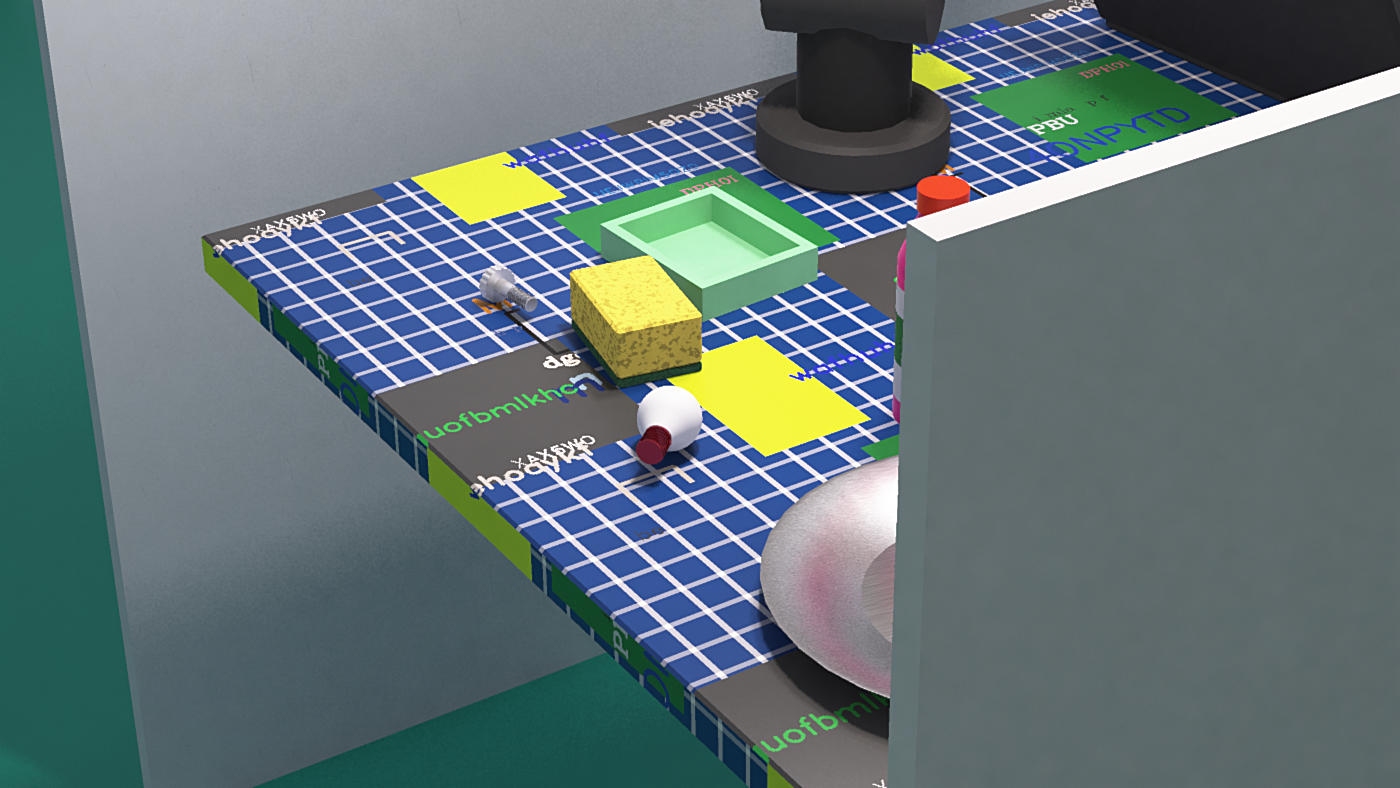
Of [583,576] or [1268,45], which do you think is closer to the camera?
[583,576]

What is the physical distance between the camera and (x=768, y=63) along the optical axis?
2349 mm

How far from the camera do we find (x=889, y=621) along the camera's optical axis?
1.44 meters

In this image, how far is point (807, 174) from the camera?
1881 mm

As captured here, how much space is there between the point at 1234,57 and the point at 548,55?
1.829ft

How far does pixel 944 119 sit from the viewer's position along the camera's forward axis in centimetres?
190.5

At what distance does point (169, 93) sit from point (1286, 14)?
32.23 inches

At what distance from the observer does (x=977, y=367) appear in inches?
43.87

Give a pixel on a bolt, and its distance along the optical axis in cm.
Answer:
(504,288), 173.6 cm

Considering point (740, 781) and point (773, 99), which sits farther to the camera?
point (740, 781)

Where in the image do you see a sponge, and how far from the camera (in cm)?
(636,321), 164.5 cm

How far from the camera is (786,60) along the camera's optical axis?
2359 mm

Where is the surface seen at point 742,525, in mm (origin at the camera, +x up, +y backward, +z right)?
(-74, -1526, 24)

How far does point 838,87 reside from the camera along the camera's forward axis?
187.1 centimetres

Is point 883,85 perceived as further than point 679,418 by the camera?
Yes

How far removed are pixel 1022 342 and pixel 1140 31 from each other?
1.03 m

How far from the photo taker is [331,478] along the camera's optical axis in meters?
2.28

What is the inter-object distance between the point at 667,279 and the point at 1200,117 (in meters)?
0.50

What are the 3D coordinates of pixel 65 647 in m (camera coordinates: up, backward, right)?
(-0.238, -2.560, -0.595)
